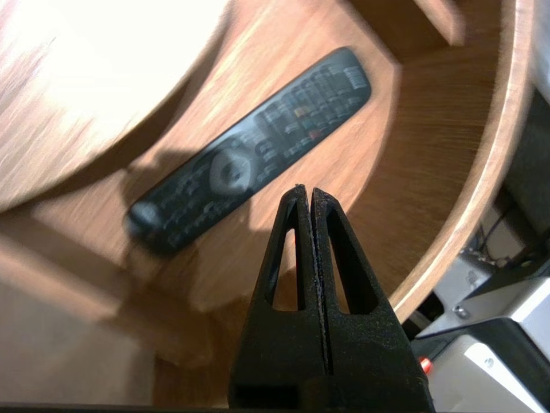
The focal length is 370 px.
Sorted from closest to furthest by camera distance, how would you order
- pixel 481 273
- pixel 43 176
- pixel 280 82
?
pixel 43 176, pixel 280 82, pixel 481 273

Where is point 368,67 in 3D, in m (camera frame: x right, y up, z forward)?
(0.074, 0.110, 0.294)

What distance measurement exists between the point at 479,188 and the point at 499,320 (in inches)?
6.31

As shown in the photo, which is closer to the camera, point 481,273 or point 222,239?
point 222,239

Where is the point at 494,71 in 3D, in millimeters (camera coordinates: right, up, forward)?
(129, 79, 217)

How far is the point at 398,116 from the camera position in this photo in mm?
299

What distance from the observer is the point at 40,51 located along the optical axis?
160mm

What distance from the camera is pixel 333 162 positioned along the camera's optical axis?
0.995 feet

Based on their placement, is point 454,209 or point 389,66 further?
point 389,66

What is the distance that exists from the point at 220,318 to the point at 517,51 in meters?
0.268

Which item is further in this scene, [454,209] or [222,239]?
[222,239]

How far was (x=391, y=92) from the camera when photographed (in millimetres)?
302

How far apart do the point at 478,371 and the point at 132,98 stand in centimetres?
32.0

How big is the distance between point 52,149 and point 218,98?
0.451 ft

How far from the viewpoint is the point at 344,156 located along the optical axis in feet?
0.998

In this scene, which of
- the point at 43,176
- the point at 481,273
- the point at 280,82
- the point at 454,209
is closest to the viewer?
the point at 43,176

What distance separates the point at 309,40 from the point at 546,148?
21.35 inches

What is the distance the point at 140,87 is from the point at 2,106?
0.058 m

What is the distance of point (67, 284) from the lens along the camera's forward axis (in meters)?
0.219

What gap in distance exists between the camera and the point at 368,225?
0.287 metres

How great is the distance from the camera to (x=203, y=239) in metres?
0.296

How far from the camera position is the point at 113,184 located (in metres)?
0.273

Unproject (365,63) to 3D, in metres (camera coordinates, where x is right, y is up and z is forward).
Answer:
(0.072, 0.112, 0.293)
